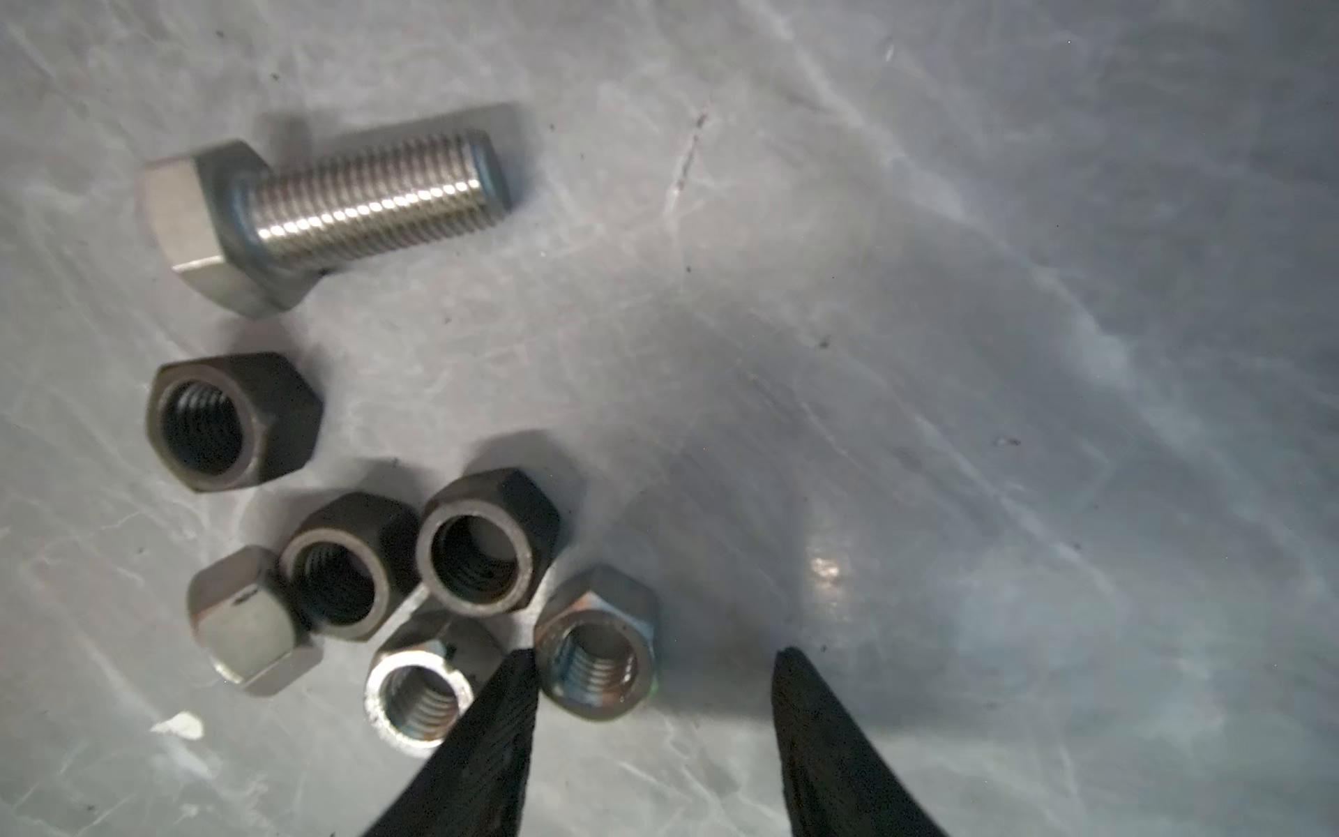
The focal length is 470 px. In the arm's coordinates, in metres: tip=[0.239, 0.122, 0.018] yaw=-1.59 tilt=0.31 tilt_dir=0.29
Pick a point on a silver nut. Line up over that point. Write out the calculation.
Silver nut: pixel (602, 614)
Going straight down, the gripper lands at: (649, 673)
Gap right in the image ≈ -0.008 m
Gap up in the image ≈ 0.015 m
Image right, in the arm's axes = (cos(yaw), sin(yaw)) = (cos(-1.59), sin(-1.59)) = (-0.019, -1.000)
Image up, in the arm's axes = (-sin(yaw), cos(yaw)) = (1.000, -0.019)
Move = gap right × image right + gap up × image up = -0.008 × (-0.019, -1.000) + 0.015 × (1.000, -0.019) = (0.015, 0.008) m
Target = tip + move = (0.239, 0.122) + (0.015, 0.008) = (0.254, 0.130) m
Length of the move = √(0.015² + 0.008²) = 0.017 m
Already lined up (within 0.02 m)? 0.017 < 0.02, so yes
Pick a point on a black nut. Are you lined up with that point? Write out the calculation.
Black nut: pixel (253, 405)
Going straight down, the gripper lands at: (649, 673)
Gap right in the image ≈ -0.070 m
Gap up in the image ≈ 0.052 m
Image right, in the arm's axes = (cos(yaw), sin(yaw)) = (cos(-1.59), sin(-1.59)) = (-0.019, -1.000)
Image up, in the arm's axes = (-sin(yaw), cos(yaw)) = (1.000, -0.019)
Move = gap right × image right + gap up × image up = -0.070 × (-0.019, -1.000) + 0.052 × (1.000, -0.019) = (0.053, 0.069) m
Target = tip + move = (0.239, 0.122) + (0.053, 0.069) = (0.292, 0.191) m
Length of the move = √(0.053² + 0.069²) = 0.087 m
Lined up (within 0.02 m)? 0.087 ≥ 0.02, so no
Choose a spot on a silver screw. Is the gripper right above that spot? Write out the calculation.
Silver screw: pixel (253, 228)
Going straight down, the gripper lands at: (649, 673)
Gap right in the image ≈ -0.061 m
Gap up in the image ≈ 0.079 m
Image right, in the arm's axes = (cos(yaw), sin(yaw)) = (cos(-1.59), sin(-1.59)) = (-0.019, -1.000)
Image up, in the arm's axes = (-sin(yaw), cos(yaw)) = (1.000, -0.019)
Move = gap right × image right + gap up × image up = -0.061 × (-0.019, -1.000) + 0.079 × (1.000, -0.019) = (0.080, 0.059) m
Target = tip + move = (0.239, 0.122) + (0.080, 0.059) = (0.319, 0.181) m
Length of the move = √(0.080² + 0.059²) = 0.099 m
Lined up (within 0.02 m)? 0.099 ≥ 0.02, so no
